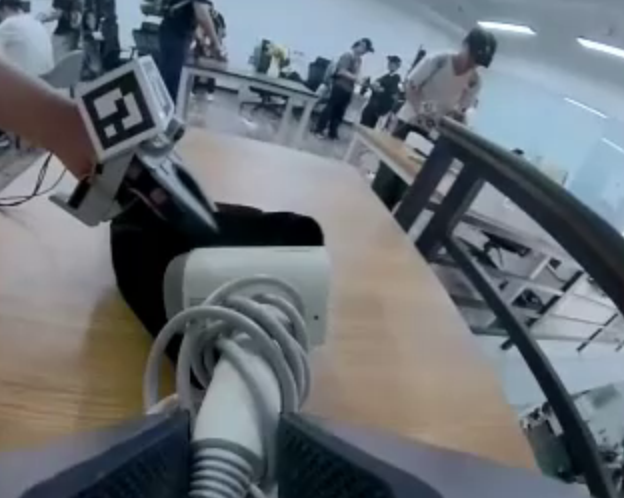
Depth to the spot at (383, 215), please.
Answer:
The spot at (383, 215) is at a depth of 29 in.
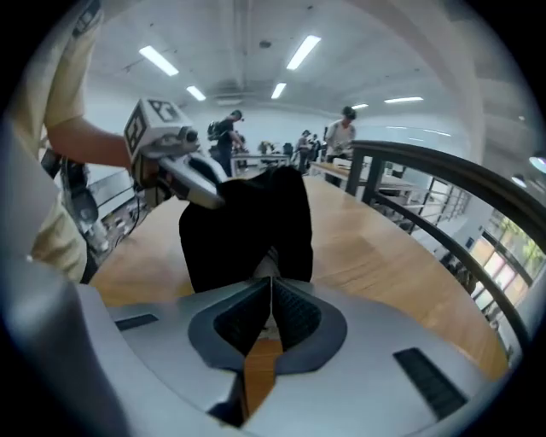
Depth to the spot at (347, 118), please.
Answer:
The spot at (347, 118) is at a depth of 56 in.
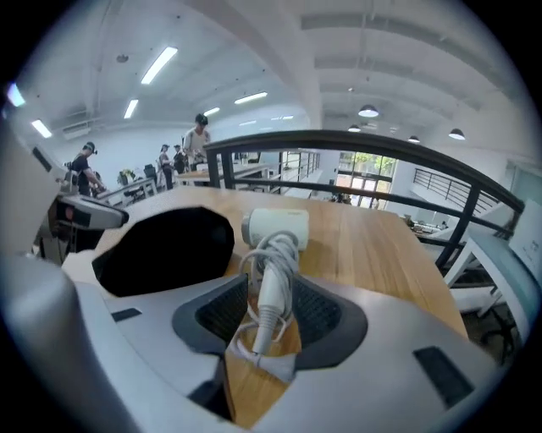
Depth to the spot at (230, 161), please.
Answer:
The spot at (230, 161) is at a depth of 28 in.
